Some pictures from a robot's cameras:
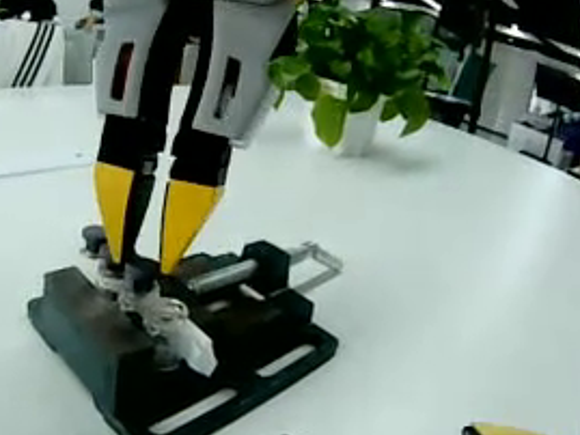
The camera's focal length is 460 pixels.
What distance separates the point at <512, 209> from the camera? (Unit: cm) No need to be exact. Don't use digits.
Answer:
seventy-eight centimetres
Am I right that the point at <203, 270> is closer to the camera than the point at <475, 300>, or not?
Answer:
yes
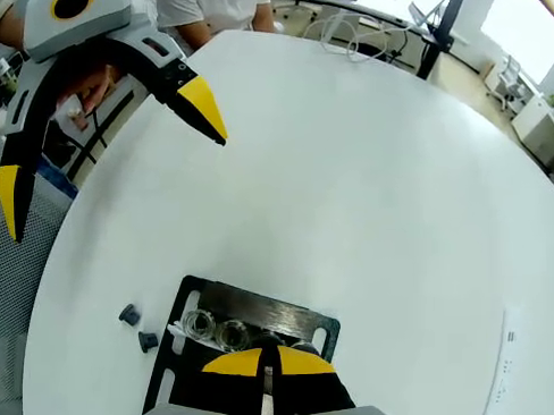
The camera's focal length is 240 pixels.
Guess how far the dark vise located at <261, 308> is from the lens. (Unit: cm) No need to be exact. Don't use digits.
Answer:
fourteen centimetres
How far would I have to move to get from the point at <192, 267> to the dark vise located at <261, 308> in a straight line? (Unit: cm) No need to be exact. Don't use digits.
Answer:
eight centimetres
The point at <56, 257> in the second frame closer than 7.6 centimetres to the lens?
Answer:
no
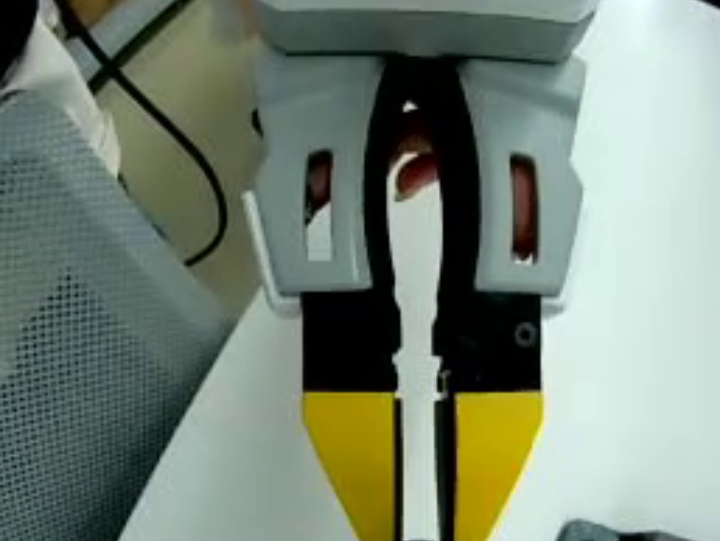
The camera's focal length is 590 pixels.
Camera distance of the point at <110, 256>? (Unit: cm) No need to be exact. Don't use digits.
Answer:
twenty-five centimetres
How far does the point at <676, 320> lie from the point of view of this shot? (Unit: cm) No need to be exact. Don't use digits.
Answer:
thirty centimetres
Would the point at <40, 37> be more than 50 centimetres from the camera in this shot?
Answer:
no
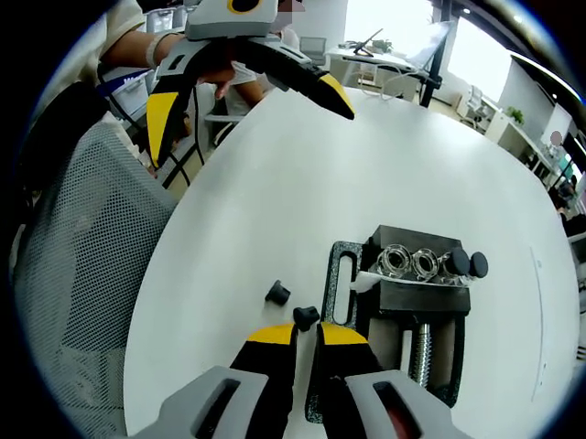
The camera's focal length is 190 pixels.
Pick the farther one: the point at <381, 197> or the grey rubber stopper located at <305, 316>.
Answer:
the point at <381, 197>
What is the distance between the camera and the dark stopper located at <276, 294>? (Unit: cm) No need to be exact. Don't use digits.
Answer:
thirteen centimetres
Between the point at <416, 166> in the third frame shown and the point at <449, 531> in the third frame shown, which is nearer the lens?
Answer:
the point at <449, 531> in the third frame shown
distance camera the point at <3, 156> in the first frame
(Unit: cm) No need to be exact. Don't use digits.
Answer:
forty-nine centimetres
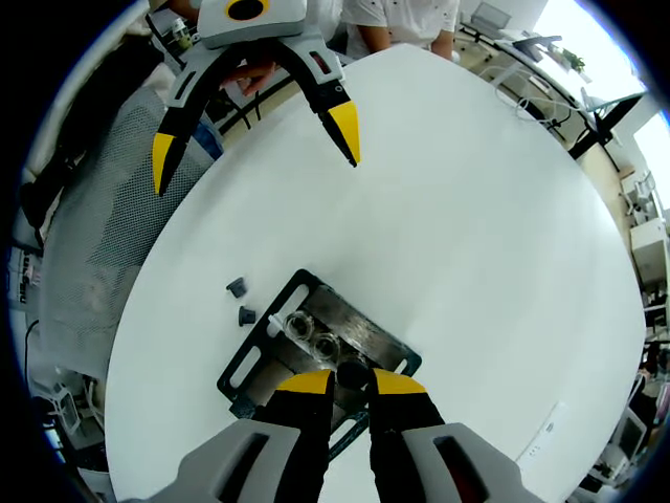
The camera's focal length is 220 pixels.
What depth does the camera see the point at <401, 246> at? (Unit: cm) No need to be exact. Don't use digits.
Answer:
twenty centimetres
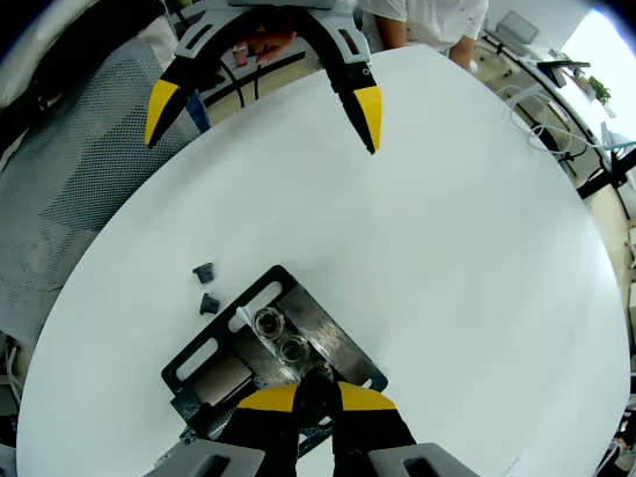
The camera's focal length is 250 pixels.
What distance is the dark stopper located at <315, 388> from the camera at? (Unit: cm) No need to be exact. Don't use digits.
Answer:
eleven centimetres
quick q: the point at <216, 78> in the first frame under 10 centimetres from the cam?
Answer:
no
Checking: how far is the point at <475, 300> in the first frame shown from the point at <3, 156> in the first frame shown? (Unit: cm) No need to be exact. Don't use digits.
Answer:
fifty-six centimetres
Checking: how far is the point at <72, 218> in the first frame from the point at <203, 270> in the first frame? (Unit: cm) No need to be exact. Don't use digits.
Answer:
seventeen centimetres
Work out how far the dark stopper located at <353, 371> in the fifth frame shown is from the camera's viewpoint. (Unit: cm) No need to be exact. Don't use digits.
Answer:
twelve centimetres
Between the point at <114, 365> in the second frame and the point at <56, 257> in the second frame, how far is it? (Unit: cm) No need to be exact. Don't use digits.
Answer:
fourteen centimetres
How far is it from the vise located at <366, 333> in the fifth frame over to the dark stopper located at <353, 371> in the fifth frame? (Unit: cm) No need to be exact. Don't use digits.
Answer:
three centimetres
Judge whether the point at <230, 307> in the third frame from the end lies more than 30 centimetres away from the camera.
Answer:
no
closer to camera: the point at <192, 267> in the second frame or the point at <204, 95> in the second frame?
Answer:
the point at <204, 95> in the second frame
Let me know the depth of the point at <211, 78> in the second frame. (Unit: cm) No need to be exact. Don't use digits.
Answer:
thirty-three centimetres
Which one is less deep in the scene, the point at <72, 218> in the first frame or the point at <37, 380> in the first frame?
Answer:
the point at <37, 380> in the first frame
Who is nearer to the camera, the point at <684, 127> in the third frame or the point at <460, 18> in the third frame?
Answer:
the point at <460, 18> in the third frame
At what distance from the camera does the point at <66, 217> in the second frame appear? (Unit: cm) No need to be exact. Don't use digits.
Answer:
twenty centimetres
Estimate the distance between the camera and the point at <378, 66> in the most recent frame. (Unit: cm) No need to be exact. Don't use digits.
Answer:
thirty-one centimetres
